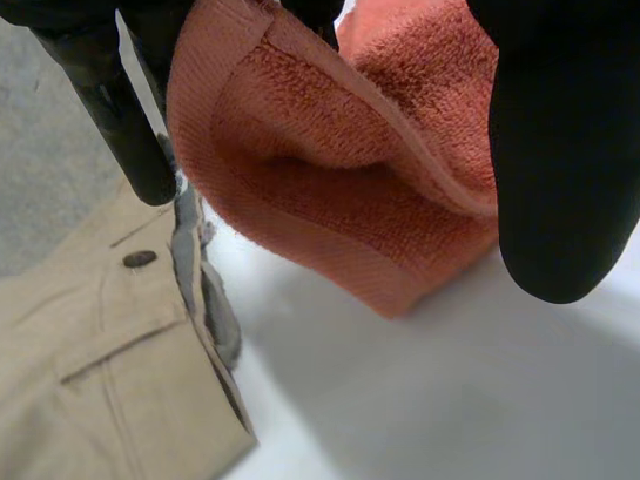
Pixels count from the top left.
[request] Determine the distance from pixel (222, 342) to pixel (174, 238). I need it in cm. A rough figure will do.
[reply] 11 centimetres
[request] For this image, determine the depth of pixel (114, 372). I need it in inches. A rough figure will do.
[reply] 7 inches
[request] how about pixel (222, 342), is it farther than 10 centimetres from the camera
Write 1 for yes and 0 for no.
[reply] 1
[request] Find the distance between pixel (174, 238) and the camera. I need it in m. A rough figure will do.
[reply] 0.28 metres
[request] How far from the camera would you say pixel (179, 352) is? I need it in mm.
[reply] 177 millimetres
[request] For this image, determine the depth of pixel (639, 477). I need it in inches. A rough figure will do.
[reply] 4 inches
